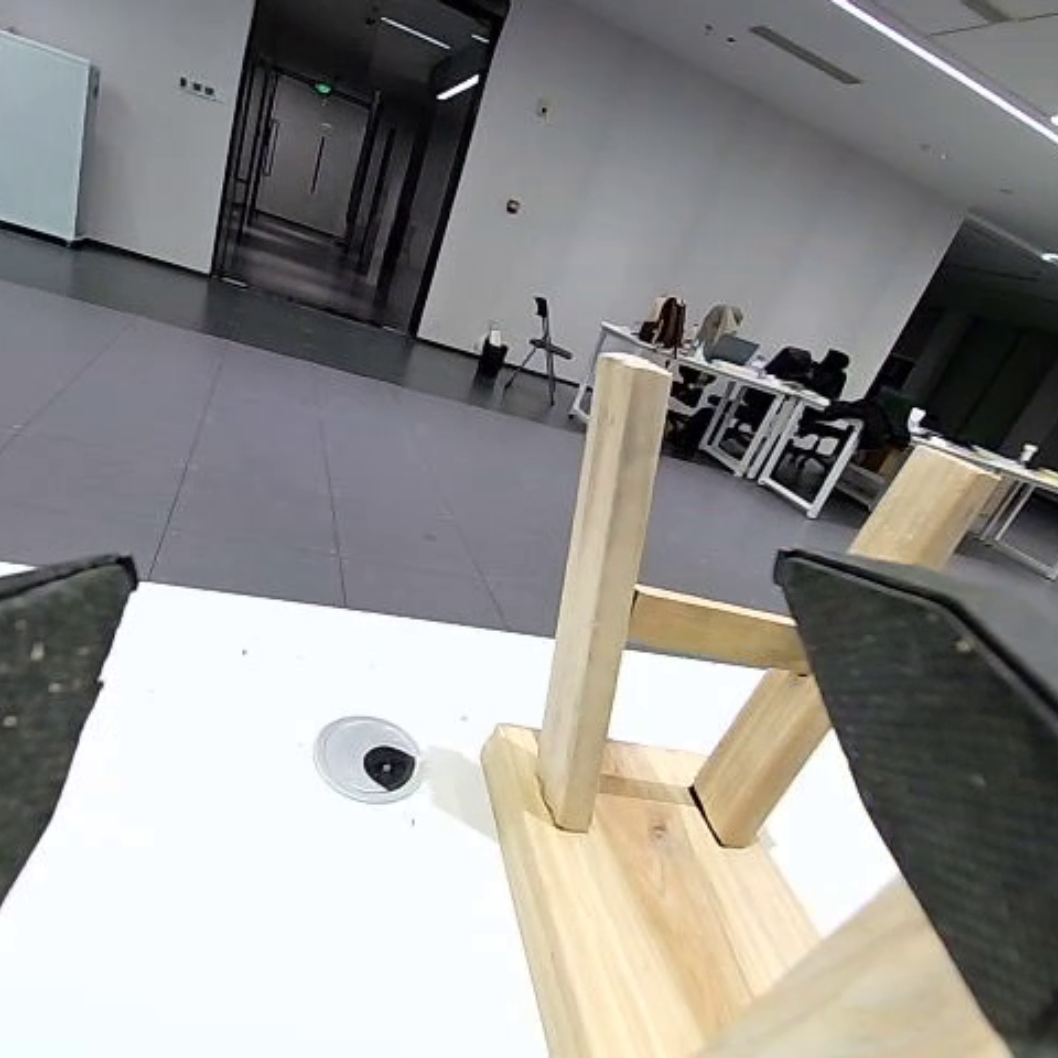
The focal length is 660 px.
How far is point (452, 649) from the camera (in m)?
0.450
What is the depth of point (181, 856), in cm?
26.8
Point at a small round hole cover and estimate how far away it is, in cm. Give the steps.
Position in the image: (366, 759)
Endpoints: (316, 759), (419, 759)
Size in the image = 419 - 316 = 103 px
True size ~ 5.3 cm
Distance from the camera = focal length * true size / size in the image = 660 * 5.3 / 103 = 34.0 cm
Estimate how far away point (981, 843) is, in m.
0.057
